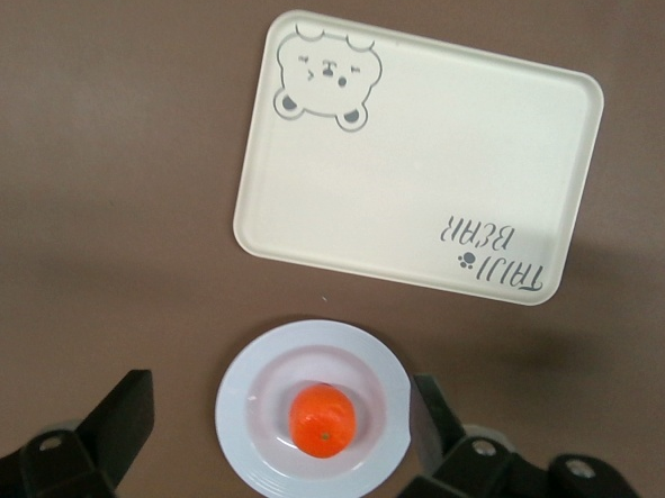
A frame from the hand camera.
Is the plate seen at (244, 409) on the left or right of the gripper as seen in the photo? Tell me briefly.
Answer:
The plate seen at (244, 409)? left.
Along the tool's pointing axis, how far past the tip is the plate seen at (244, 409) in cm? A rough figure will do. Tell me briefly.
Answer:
31 cm in the pointing direction.
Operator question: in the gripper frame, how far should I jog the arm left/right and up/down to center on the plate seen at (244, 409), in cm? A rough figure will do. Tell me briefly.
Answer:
It's 6 cm left and 16 cm down.
